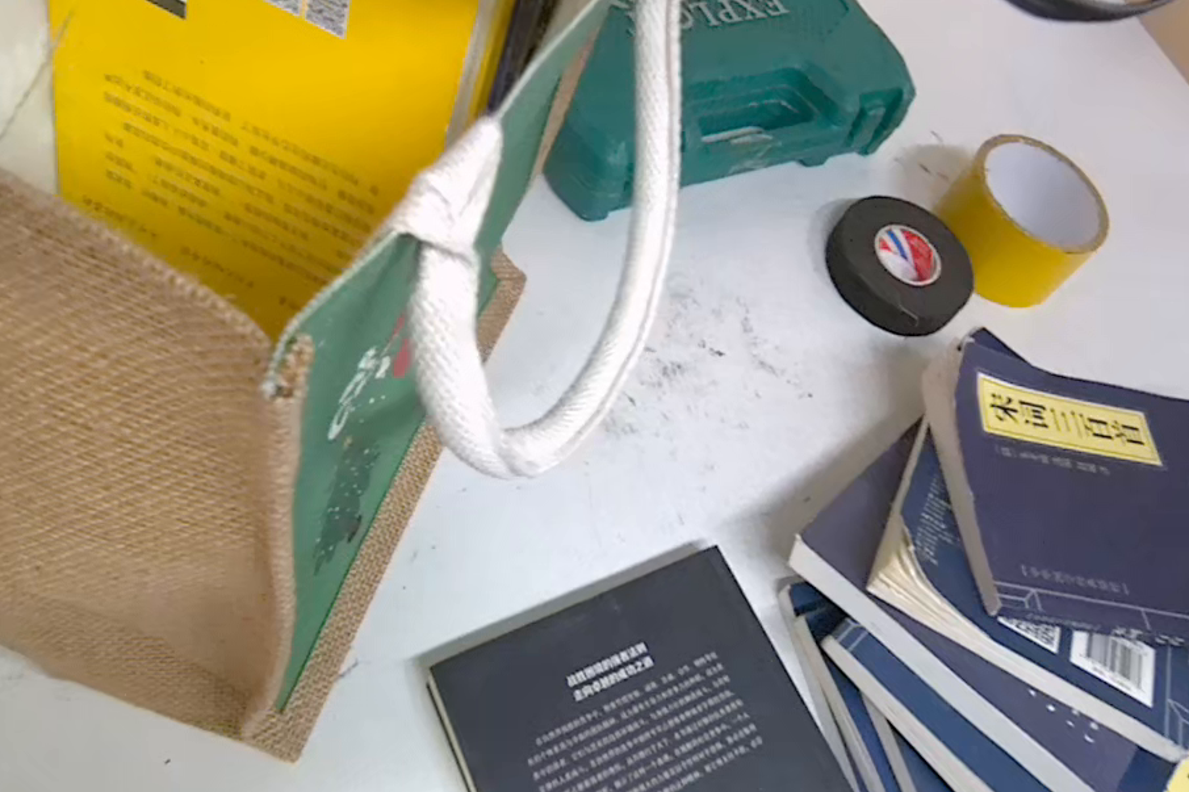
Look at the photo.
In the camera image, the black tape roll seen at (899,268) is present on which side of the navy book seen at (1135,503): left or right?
Left
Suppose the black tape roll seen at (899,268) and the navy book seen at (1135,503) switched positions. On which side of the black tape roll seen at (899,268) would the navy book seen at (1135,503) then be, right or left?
Left
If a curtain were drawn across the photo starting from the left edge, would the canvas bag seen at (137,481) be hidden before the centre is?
Yes
